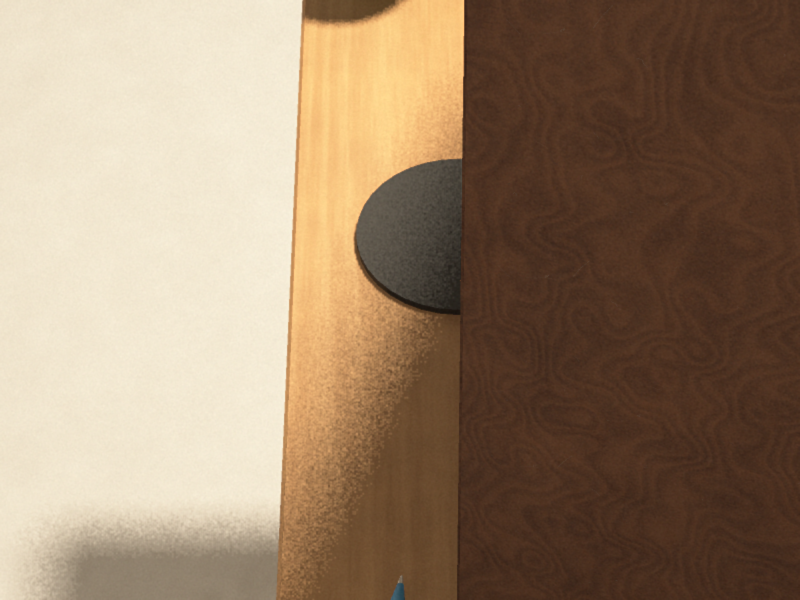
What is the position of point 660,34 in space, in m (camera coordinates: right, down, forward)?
(0.072, -0.073, 0.525)

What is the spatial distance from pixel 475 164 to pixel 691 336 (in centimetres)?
9.2

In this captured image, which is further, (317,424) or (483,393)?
(317,424)

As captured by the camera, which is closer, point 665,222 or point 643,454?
point 665,222

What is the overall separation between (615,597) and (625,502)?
0.065 meters

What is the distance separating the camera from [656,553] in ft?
2.330

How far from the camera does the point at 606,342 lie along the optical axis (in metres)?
0.630

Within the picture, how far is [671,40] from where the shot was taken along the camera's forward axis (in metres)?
0.525

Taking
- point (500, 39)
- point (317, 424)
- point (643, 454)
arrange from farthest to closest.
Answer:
1. point (317, 424)
2. point (643, 454)
3. point (500, 39)

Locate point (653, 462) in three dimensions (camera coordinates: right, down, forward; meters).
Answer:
(0.090, 0.057, 0.669)

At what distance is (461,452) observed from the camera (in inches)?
27.88

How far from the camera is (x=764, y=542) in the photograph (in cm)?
68.0

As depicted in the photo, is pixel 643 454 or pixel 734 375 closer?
pixel 734 375

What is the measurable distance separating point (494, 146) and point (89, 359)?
1188 mm

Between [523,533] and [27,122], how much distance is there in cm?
129.5

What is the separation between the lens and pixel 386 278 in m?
0.916

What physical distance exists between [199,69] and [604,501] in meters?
1.344

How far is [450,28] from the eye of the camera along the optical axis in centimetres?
103.9

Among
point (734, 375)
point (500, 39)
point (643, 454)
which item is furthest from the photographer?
point (643, 454)

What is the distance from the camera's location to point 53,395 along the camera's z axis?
1697 millimetres

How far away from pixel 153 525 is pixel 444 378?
2.544 feet

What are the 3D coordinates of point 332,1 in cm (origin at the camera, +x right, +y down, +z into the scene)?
(-3.8, -16.6, 105.5)

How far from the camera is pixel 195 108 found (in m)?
1.935
